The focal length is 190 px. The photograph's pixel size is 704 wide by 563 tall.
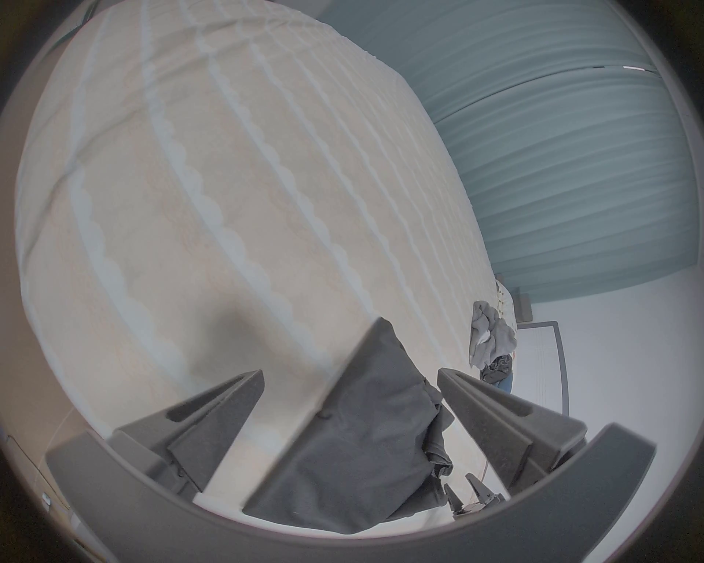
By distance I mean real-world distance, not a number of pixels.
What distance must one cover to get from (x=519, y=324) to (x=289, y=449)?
5.924 feet

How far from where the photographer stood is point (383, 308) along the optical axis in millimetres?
221

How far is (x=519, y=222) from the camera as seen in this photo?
1090 mm

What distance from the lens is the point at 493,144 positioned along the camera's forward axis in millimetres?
909

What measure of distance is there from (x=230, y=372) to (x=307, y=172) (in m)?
0.188

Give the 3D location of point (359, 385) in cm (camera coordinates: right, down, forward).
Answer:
(0.7, 9.3, 15.8)

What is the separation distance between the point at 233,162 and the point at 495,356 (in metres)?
0.658

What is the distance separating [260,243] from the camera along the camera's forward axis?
13.4cm

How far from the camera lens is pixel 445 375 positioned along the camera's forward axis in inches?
3.16

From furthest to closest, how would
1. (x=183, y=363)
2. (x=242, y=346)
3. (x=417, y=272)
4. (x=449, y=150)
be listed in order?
(x=449, y=150), (x=417, y=272), (x=242, y=346), (x=183, y=363)

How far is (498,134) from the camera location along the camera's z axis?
847 millimetres

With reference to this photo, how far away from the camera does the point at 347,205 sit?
207 millimetres

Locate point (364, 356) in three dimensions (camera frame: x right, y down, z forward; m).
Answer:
(0.012, 0.069, 0.168)

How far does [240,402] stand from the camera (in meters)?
0.067

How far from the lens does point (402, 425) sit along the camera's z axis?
0.586 feet

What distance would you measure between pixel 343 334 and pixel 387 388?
75 mm

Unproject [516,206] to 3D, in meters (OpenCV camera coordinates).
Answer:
(1.187, -0.549, 1.043)

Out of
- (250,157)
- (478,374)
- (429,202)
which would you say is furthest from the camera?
(478,374)

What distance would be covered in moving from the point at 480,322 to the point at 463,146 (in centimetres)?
125.2

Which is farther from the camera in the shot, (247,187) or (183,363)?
(247,187)

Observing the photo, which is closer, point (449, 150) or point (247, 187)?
point (247, 187)

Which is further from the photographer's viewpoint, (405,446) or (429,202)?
(429,202)

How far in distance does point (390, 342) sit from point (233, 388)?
157 millimetres
